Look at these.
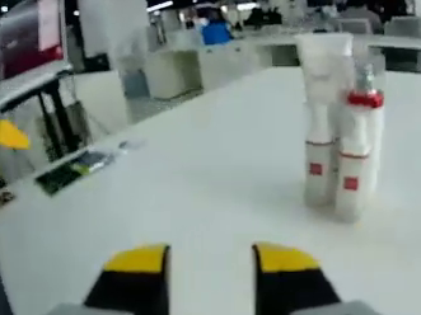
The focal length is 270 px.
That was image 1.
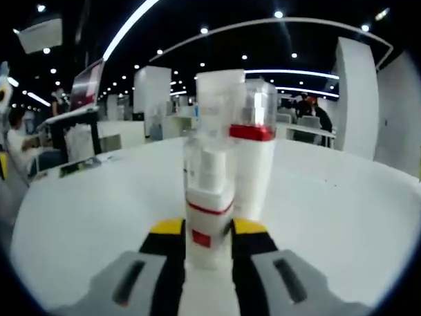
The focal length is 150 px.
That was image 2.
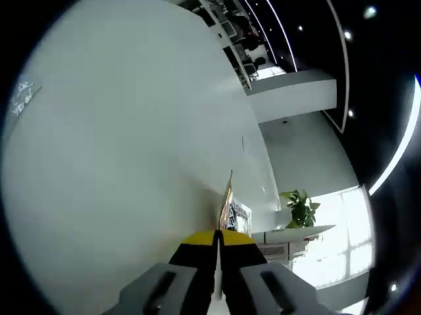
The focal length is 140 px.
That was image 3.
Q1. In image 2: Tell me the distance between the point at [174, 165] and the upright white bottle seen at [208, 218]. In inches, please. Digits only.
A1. 11.9

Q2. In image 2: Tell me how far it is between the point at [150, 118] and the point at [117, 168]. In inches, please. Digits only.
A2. 172.0

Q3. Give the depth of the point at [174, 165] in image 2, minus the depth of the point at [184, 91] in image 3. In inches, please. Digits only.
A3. 8.8

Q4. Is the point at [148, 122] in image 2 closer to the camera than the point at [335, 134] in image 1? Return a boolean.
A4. False

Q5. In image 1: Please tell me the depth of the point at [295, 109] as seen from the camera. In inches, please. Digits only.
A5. 23.2

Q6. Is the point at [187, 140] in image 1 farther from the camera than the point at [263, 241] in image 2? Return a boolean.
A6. True

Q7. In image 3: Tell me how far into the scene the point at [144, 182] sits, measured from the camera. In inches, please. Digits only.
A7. 3.4

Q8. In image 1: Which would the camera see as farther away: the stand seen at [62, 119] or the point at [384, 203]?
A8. stand seen at [62, 119]

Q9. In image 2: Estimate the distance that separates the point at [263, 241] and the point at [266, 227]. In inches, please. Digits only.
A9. 4.6

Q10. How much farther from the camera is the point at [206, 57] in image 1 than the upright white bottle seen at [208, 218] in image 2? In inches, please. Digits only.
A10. 113.8

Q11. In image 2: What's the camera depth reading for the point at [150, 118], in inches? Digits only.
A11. 164.1

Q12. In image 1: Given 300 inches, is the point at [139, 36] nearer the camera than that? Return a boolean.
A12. True

